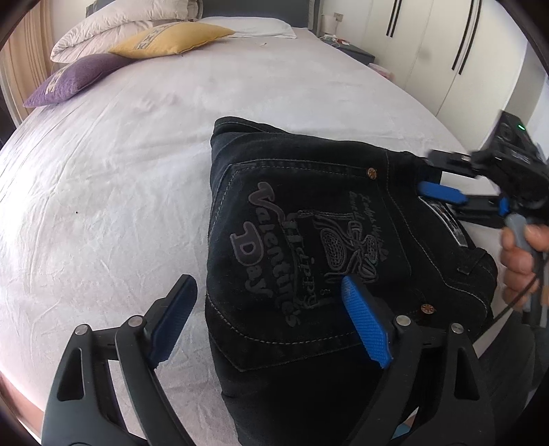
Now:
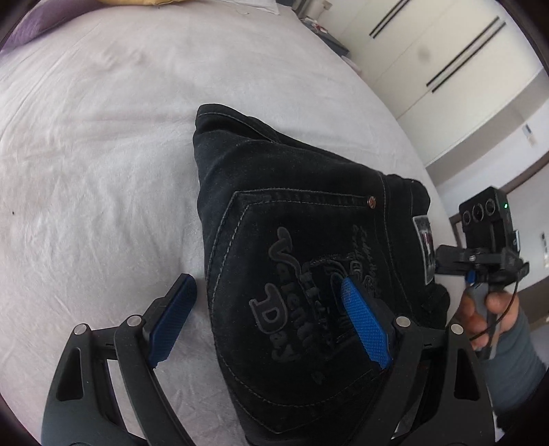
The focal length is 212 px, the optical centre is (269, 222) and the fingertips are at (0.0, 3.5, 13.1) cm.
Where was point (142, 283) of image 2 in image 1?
[165, 246]
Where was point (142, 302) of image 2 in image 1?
[164, 261]
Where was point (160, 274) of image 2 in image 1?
[180, 239]
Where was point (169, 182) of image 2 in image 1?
[197, 181]
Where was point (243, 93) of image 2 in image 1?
[261, 111]
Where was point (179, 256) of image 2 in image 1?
[199, 226]
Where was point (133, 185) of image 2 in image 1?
[170, 186]
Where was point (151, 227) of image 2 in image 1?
[180, 211]
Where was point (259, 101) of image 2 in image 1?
[275, 115]
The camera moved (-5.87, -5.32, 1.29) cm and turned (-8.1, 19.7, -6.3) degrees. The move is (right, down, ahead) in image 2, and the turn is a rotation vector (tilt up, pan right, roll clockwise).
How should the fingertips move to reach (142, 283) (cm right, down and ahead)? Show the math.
Match in image 1: (165, 246)
Lens distortion: too large to triangulate
Depth by eye: about 12.1 cm
Right of the camera: about -8.7 cm
Down from the camera: about 4.2 cm
Offset = (right, down, depth) - fingertips = (-8.7, 4.2, 12.1) - (0.0, 3.5, 13.1) = (-8.7, 0.7, -1.0) cm
Between the fingers? no
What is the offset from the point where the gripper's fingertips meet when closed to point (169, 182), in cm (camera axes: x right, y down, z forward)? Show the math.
Match in image 1: (197, 181)
Lens distortion: small
With the camera's turn undone = (197, 181) rotated by (8.1, -19.7, 6.3) degrees = (103, 122)
Shift in x = 103 - 169 = -66 px
Pixels from centre = 103 - 269 = -166 px
Depth = (focal length * move right - pixels from centre * move ahead) / shift = (212 * (-5.87) - (-166) * 1.29) / (-66) = (-1244.44 - (-214.14)) / (-66) = -1030.3 / (-66) = 15.6 cm
Right of the camera: about -8.2 cm
Down from the camera: about -3.3 cm
Offset = (right, down, depth) - fingertips = (-8.2, -3.3, 15.6) - (0.0, 3.5, 13.1) = (-8.2, -6.8, 2.5) cm
Between the fingers? no
